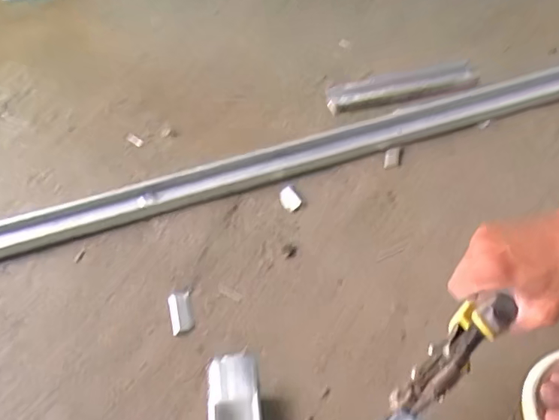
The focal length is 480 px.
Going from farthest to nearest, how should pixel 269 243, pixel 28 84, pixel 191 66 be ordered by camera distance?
pixel 191 66
pixel 28 84
pixel 269 243

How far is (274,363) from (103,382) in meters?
0.183

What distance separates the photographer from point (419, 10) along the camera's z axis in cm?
109.0

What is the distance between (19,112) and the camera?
0.849m

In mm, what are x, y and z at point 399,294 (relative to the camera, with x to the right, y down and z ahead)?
(138, 98, 549)

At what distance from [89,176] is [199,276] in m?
0.248

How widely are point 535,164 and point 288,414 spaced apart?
0.468 meters

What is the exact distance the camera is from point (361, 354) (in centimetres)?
51.3

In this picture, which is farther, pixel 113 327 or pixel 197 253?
pixel 197 253

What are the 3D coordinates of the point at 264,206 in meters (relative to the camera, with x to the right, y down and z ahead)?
(-0.020, -0.005, 0.667)

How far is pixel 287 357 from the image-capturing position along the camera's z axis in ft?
1.699

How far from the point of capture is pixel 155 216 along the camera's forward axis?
25.70 inches

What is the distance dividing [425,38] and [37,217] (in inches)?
36.64

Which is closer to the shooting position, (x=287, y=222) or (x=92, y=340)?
(x=92, y=340)

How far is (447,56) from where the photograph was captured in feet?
3.819

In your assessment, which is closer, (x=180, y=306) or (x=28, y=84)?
(x=180, y=306)

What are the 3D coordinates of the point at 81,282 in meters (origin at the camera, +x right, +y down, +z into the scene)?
(-0.246, 0.090, 0.601)

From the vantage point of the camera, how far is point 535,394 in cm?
43.7

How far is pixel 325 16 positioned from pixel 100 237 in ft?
3.066

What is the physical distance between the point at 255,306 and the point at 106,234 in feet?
0.765

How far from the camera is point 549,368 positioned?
449 mm

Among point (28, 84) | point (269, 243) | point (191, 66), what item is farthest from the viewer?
point (191, 66)

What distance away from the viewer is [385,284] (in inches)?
22.08
